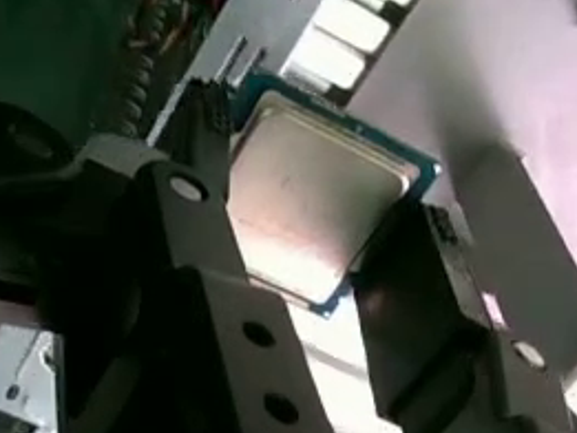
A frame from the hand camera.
- Taking depth into account, what's the distance between point <264, 151> and point <40, 310>?
[A] 1.1 centimeters
[B] 5.1 centimeters
[C] 2.3 centimeters
[D] 0.5 centimeters
- B
- Let me know the depth of point <312, 160>.
[A] 14.6 centimeters
[B] 10.4 centimeters
[C] 20.7 centimeters
[D] 29.2 centimeters
- A
- Between point <480, 374> and the cpu @ <312, 191>, which is nearer the lens?
[A] point <480, 374>
[B] the cpu @ <312, 191>
- A
- Checking: how far is point <224, 60> from my camera right now?
[A] 16.9 centimeters
[B] 36.2 centimeters
- A
- Say how far the cpu @ <312, 191> is from point <341, 226>.
- 0.9 centimeters
- quick q: point <341, 226> under 30 centimeters from the cam?
[A] No
[B] Yes
- B
